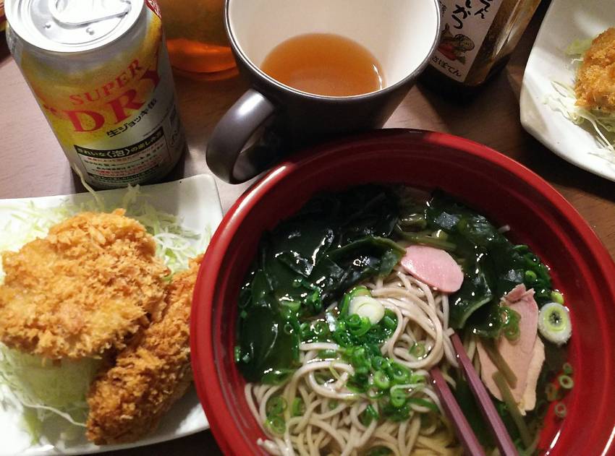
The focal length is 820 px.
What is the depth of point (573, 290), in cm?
40.5
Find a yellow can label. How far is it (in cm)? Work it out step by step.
Location: (111, 109)
Edge pixels: (24, 51), (171, 167)
Size in the image = sqrt((171 - 24)**2 + (167 - 51)**2) = 187 px
True size ~ 9.1 cm
Depth = focal length * true size / size in the image = 820 * 9.1 / 187 = 39.9 cm
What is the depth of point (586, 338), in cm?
39.7
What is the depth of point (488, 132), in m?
0.493
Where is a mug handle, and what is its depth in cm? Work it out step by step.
Location: (237, 139)
Edge pixels: (226, 181), (256, 91)
Size in the image = sqrt((256 - 226)**2 + (181 - 91)**2) = 95 px
True size ~ 4.4 cm
Depth = focal length * true size / size in the image = 820 * 4.4 / 95 = 38.0 cm
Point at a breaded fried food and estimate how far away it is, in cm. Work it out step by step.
Location: (145, 372)
Edge pixels: (105, 443), (200, 256)
Size in the image = sqrt((200 - 105)**2 + (443 - 256)**2) = 210 px
True size ~ 9.8 cm
Depth = focal length * true size / size in the image = 820 * 9.8 / 210 = 38.3 cm
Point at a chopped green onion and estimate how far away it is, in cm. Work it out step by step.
Location: (555, 323)
Edge pixels: (548, 303), (561, 344)
Size in the image = sqrt((561 - 548)**2 + (344 - 303)**2) = 43 px
True size ~ 2.2 cm
Depth = focal length * true size / size in the image = 820 * 2.2 / 43 = 42.0 cm
